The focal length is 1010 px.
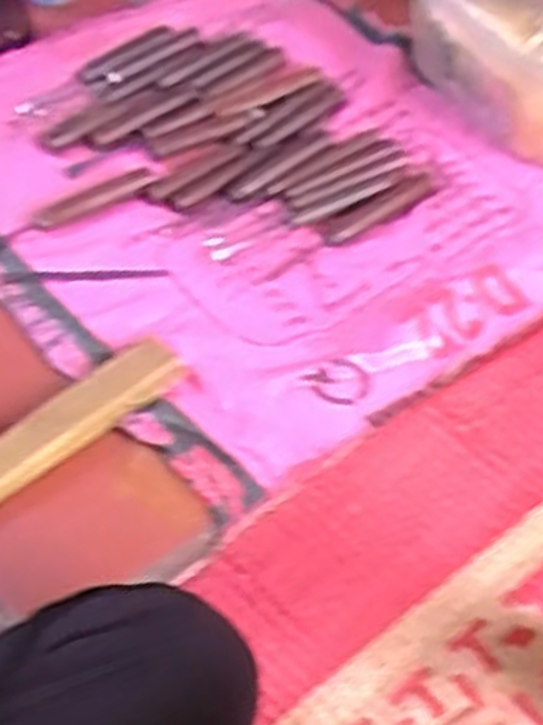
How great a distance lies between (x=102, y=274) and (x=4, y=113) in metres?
0.23

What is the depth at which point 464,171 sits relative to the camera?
34.03 inches

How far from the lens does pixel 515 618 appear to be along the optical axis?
0.59 metres

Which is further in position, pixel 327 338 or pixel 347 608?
pixel 327 338

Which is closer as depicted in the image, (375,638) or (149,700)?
(149,700)

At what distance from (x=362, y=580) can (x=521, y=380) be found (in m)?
0.19

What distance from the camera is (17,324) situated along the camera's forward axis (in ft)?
2.61

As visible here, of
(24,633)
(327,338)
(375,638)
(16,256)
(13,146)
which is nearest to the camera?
(24,633)

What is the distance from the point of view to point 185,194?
2.880 feet

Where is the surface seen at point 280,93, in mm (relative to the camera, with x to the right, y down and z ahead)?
(10, -243, 943)

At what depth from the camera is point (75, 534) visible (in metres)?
0.68

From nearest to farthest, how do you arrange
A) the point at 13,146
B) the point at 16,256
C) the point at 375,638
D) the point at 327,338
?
the point at 375,638 < the point at 327,338 < the point at 16,256 < the point at 13,146

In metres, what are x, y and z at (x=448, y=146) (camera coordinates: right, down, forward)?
(0.156, -0.189, 0.892)

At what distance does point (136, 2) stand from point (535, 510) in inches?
26.09

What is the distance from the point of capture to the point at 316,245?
2.722 ft

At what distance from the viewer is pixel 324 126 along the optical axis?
915 millimetres

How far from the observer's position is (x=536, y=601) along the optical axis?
0.59m

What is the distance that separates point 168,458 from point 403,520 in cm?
16.9

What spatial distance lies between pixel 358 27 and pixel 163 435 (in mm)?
492

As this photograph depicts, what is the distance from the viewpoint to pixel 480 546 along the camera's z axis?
62.9cm

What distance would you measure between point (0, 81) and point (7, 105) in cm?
4.0

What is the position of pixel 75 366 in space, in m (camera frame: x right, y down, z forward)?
(-0.146, 0.004, 0.775)

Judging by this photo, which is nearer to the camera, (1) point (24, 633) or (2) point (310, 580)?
(1) point (24, 633)
